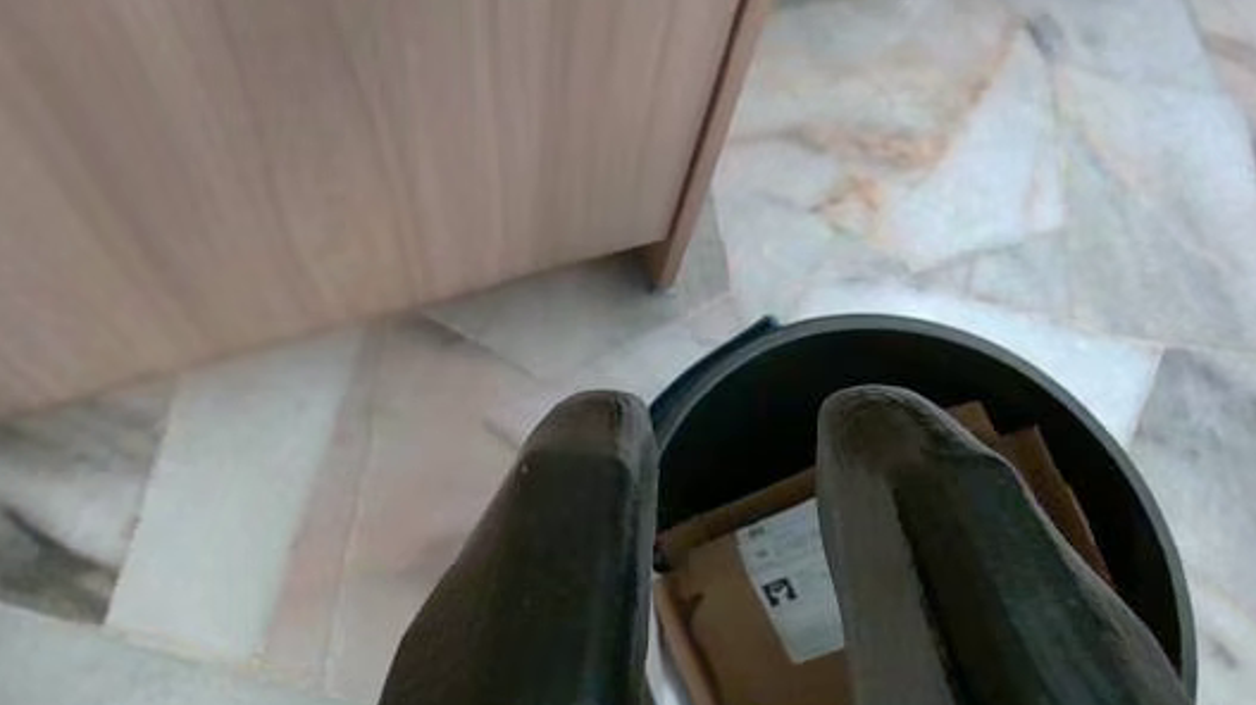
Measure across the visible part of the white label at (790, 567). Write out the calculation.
Real size: about 8.9 cm
Opposite edges: (773, 515), (820, 655)
Size in the image = sqrt((820 - 773)^2 + (655 - 515)^2) = 148 px
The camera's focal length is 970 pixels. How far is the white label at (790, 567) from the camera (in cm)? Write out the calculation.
Distance = focal length * real size / size in the image = 970 * 8.9 / 148 = 58.3 cm
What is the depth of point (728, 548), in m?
0.62
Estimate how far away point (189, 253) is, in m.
0.53
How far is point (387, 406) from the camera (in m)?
0.74
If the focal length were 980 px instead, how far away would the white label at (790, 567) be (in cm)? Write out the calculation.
Distance = focal length * real size / size in the image = 980 * 8.9 / 148 = 58.9 cm
